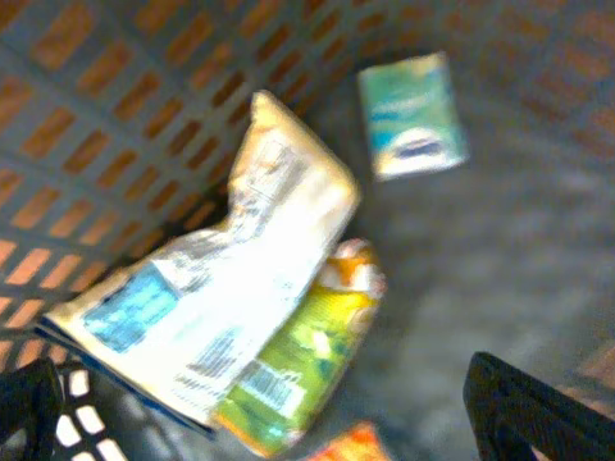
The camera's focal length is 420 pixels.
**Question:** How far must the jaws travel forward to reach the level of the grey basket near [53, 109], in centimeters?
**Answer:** About 10.6 cm along the axis.

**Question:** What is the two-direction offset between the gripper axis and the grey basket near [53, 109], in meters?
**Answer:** Move 0.089 m to the left and 0.042 m up.

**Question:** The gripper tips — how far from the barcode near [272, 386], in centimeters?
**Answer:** My estimate: 15.1 cm.

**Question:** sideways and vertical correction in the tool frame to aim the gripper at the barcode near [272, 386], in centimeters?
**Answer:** Aligning the claw with the barcode near [272, 386] in the gripper's own frame takes 0.4 cm to the right and 11.1 cm down.

